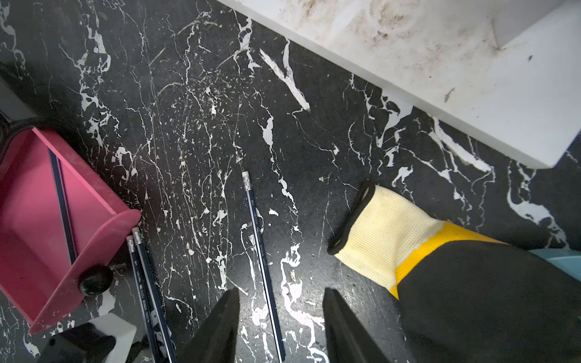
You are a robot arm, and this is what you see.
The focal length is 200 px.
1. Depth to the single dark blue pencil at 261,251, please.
21.4 centimeters
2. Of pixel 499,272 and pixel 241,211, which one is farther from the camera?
Pixel 241,211
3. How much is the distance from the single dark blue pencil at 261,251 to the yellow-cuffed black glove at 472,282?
17.7 centimeters
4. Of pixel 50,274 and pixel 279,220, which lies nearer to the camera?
Pixel 279,220
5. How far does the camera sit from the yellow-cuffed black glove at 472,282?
15.6 centimeters
